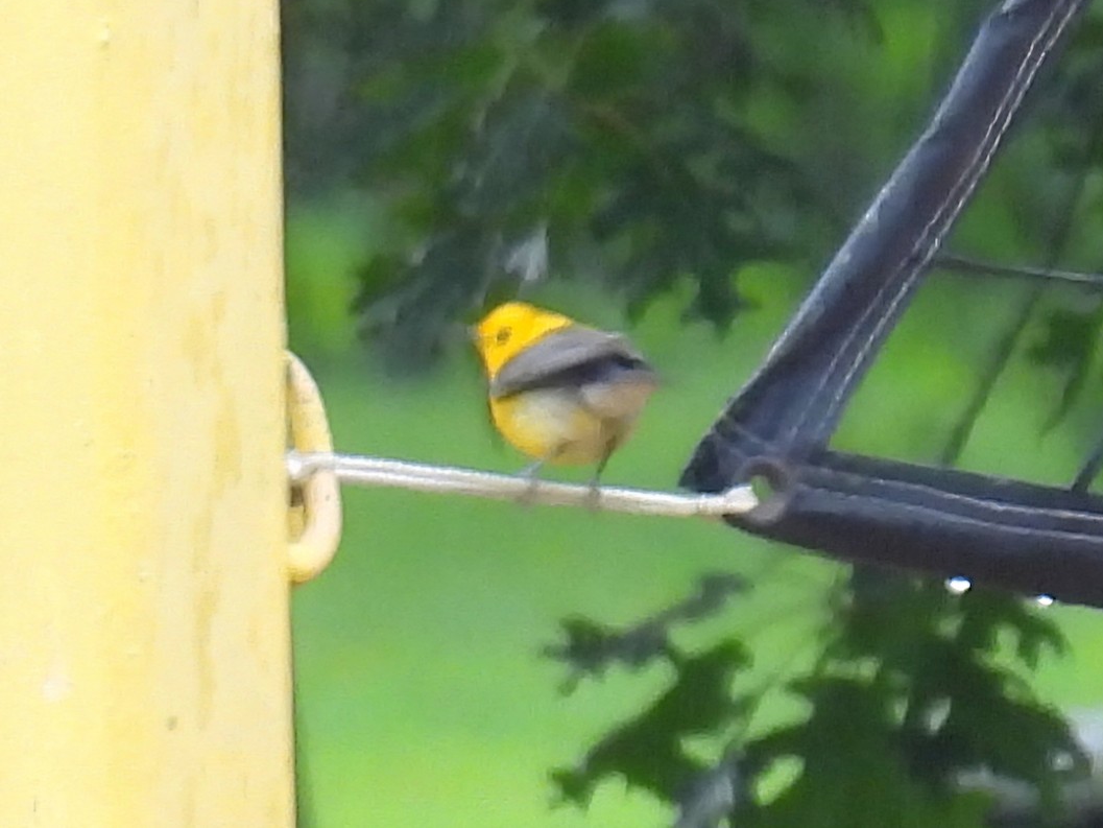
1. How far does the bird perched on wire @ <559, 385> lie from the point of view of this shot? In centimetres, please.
about 148.2 centimetres
